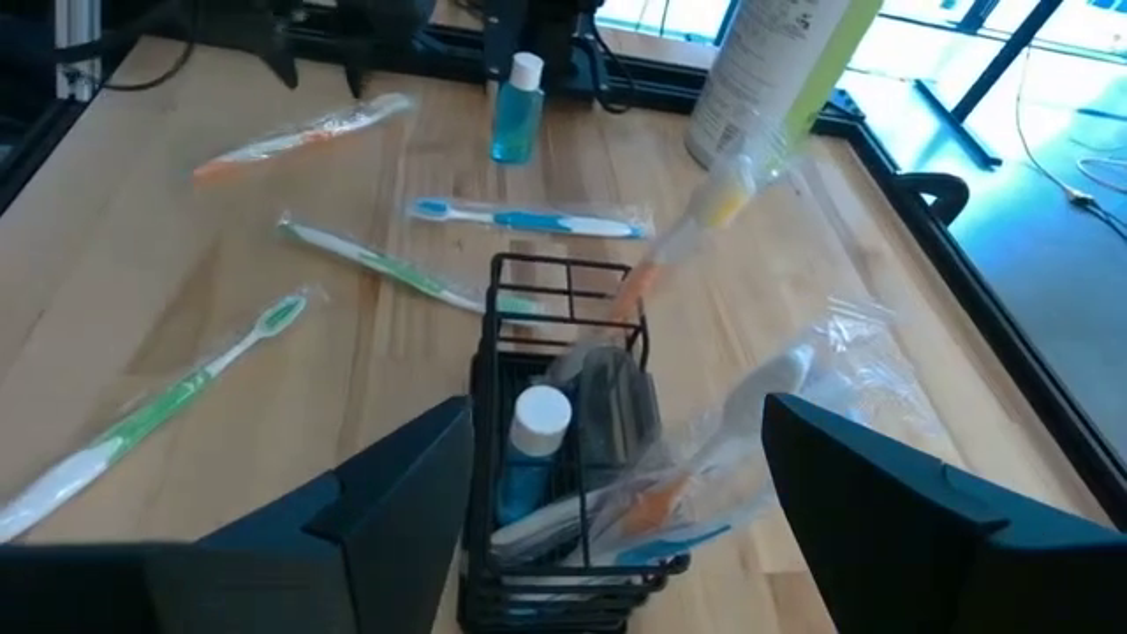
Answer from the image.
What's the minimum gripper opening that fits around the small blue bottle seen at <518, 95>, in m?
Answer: About 0.035 m
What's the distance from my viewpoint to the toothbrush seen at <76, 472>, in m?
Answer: About 0.263 m
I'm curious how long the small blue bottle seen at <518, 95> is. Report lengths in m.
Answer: About 0.089 m
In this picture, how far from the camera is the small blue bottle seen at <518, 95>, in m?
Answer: About 0.448 m
